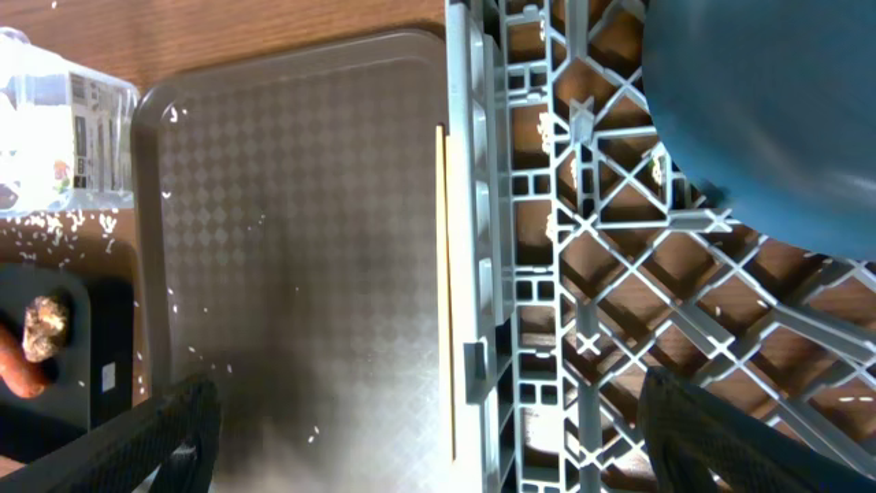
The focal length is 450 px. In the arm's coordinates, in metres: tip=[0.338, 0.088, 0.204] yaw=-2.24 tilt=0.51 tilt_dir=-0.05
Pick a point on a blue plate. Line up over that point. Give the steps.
Blue plate: at (768, 123)
Going straight down, the gripper lands at: (530, 293)
Offset right in the picture ~ 0.098 m
Offset up in the picture ~ 0.080 m
Picture right, in the arm's axes = (cos(yaw), sin(yaw)) = (cos(-2.24), sin(-2.24)) = (-0.620, -0.784)
Picture up, in the arm's axes = (-sin(yaw), cos(yaw)) = (0.784, -0.620)
Move = offset right * picture right + offset up * picture up = 0.098 * (-0.620, -0.784) + 0.080 * (0.784, -0.620) = (0.002, -0.126) m
Goal = tip + move = (0.338, 0.088) + (0.002, -0.126) = (0.340, -0.038) m
Length of the move = sqrt(0.002**2 + (-0.126)**2) = 0.126 m
Lined up to begin with (within 0.02 m)? 0.126 >= 0.02, so no
